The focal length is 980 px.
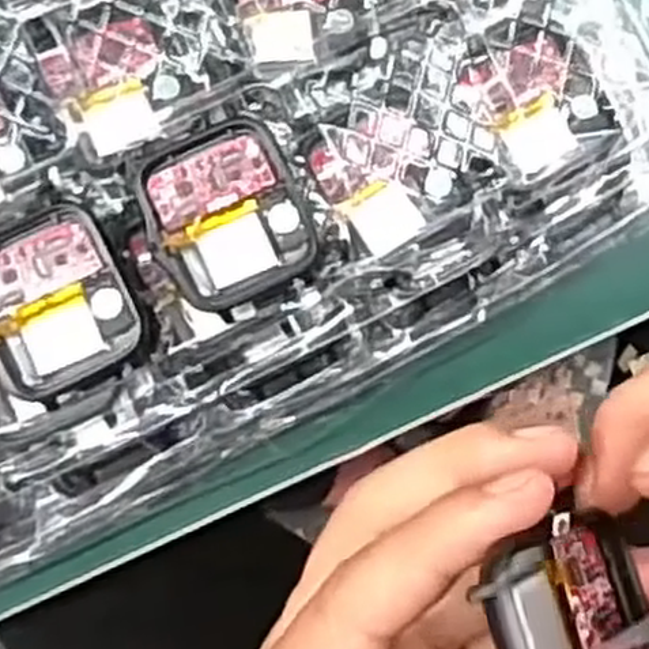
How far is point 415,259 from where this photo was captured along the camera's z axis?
0.27 meters

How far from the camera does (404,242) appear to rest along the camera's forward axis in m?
0.26

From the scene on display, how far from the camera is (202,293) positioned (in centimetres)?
25.4

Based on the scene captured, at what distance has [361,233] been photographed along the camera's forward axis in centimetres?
26.0

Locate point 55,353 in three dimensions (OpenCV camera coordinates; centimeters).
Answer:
(-6.7, 0.6, 25.7)

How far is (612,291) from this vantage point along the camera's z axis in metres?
0.33

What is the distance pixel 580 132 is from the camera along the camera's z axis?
25.5 cm

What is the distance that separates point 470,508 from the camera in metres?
0.19

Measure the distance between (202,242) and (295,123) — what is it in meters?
0.04

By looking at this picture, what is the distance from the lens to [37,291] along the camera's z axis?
0.841 ft

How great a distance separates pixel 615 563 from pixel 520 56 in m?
0.13

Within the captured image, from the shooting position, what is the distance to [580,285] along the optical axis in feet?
1.09

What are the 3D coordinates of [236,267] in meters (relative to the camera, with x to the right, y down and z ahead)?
(-0.022, -0.015, 0.254)

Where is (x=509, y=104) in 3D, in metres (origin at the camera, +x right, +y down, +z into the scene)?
(0.049, -0.058, 0.252)
